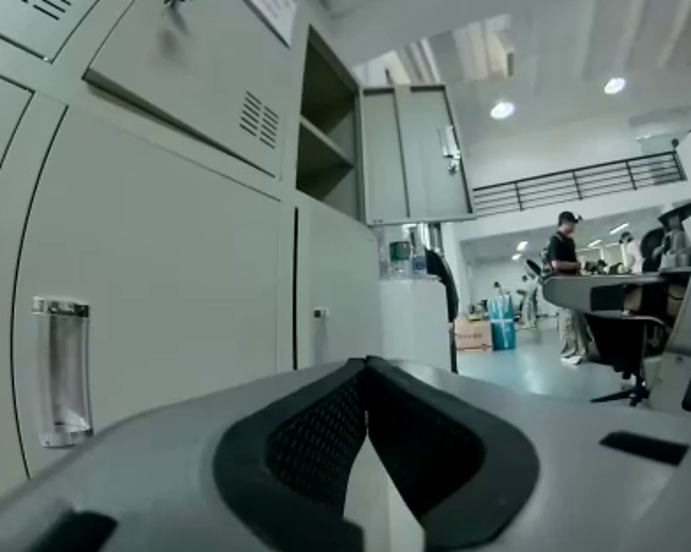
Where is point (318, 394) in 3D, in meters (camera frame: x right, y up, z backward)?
(-0.009, -0.039, -0.087)

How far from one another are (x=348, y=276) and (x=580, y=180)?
6845mm

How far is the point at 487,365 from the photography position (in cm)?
303.2

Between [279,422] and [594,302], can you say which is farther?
[594,302]

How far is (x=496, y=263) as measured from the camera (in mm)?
5505

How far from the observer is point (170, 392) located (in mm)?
210

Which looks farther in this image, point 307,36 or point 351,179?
point 351,179

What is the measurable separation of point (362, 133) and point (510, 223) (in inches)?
230.76

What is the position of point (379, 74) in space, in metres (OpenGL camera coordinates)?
(0.353, 2.068, -2.257)

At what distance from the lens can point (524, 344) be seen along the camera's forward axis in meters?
3.732

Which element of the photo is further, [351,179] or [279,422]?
[351,179]

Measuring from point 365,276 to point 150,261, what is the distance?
41.2cm

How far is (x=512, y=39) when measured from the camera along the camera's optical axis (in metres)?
2.790

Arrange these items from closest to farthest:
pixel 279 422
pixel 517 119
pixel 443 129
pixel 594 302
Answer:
1. pixel 279 422
2. pixel 594 302
3. pixel 443 129
4. pixel 517 119

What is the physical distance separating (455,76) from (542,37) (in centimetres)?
166.4

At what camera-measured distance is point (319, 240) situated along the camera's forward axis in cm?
42.2

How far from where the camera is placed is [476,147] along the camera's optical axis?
5524 millimetres

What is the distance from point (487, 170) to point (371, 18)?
5.482 metres

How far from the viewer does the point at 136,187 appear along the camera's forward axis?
0.189 m

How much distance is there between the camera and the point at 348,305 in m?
0.483

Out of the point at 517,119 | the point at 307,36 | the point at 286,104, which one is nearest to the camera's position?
the point at 286,104

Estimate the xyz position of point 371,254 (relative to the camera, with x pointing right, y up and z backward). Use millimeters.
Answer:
(57, 46, -586)

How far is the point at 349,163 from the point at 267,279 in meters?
0.461
